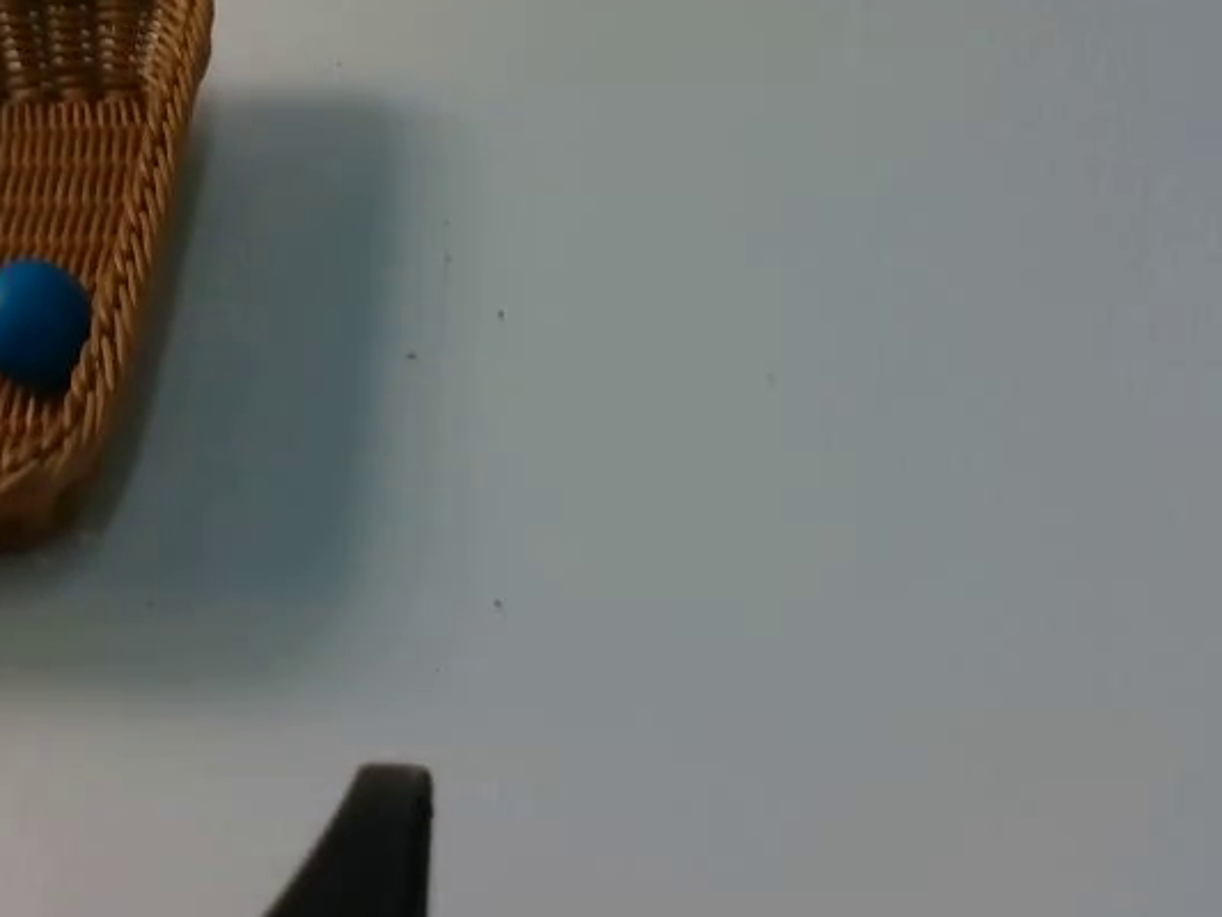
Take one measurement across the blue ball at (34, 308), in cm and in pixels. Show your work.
Real span: about 4.4 cm
Edge pixels: (6, 377), (52, 264)
Apparent span = sqrt((52 - 6)^2 + (377 - 264)^2) = 122 px
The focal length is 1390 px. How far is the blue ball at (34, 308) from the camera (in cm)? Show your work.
Distance = focal length * real span / apparent span = 1390 * 4.4 / 122 = 50.1 cm
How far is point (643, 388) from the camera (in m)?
0.533
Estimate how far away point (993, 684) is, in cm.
44.5
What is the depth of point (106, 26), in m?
0.623
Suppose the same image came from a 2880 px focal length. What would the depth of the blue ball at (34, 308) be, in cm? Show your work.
Distance = focal length * real span / apparent span = 2880 * 4.4 / 122 = 103.9 cm
